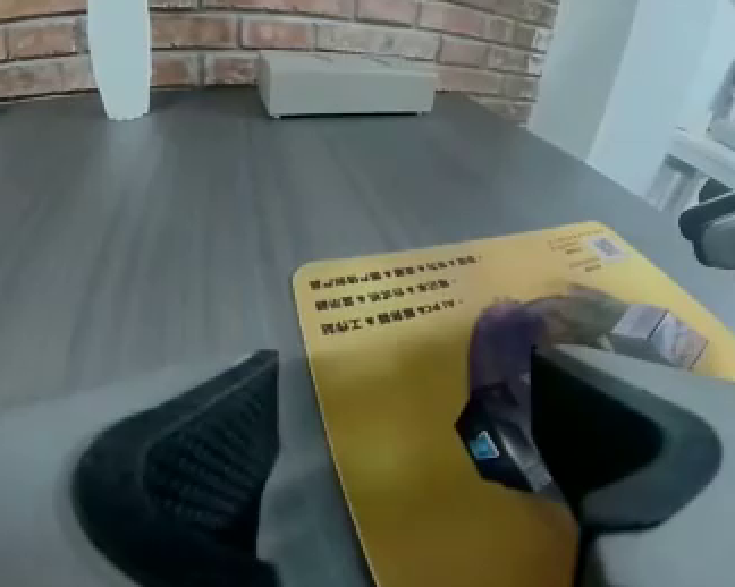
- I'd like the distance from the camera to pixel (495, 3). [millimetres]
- That's 469 mm.
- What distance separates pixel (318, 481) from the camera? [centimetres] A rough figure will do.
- I'd estimate 14 cm.
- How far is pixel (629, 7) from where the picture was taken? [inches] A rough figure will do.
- I'd estimate 15 in.
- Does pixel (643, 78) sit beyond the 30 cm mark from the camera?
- Yes.
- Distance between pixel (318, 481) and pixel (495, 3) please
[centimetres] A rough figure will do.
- approx 75 cm
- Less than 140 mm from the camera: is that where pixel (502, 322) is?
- No.
